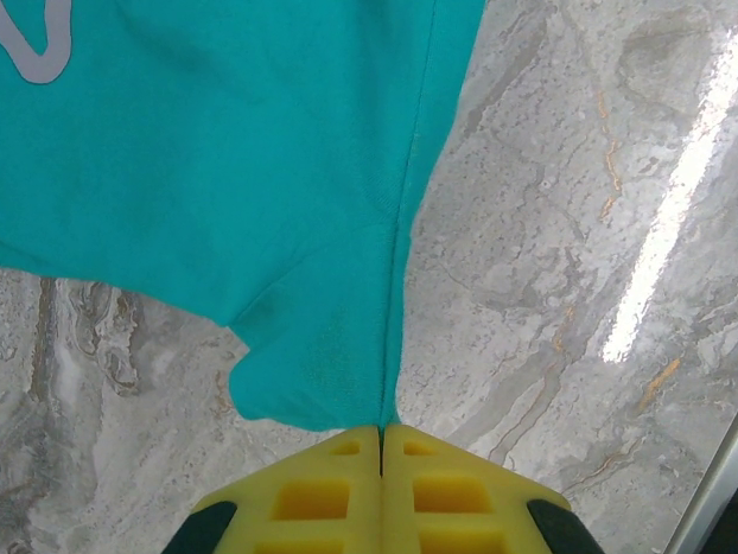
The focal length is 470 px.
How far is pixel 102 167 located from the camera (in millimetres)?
215

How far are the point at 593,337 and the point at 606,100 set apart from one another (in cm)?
9.1

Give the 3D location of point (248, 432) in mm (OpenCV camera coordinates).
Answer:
(-62, 80, 238)

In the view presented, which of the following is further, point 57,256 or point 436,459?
point 57,256

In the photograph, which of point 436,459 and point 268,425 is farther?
point 268,425

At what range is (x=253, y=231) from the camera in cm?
20.5

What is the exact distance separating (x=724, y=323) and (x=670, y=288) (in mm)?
24

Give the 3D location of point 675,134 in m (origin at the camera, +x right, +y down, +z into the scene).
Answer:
(0.110, -0.051, 0.164)

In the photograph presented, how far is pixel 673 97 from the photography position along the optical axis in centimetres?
16.1

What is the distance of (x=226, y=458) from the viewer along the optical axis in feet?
0.80

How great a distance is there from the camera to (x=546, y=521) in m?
0.06

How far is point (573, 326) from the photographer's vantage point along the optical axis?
188 mm

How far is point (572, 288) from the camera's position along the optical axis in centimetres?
18.5

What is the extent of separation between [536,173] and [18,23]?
231 mm

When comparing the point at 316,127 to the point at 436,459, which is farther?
the point at 316,127

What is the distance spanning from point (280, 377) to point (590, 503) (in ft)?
0.49

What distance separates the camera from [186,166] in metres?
0.21

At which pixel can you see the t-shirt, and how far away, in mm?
(224, 171), 202 mm
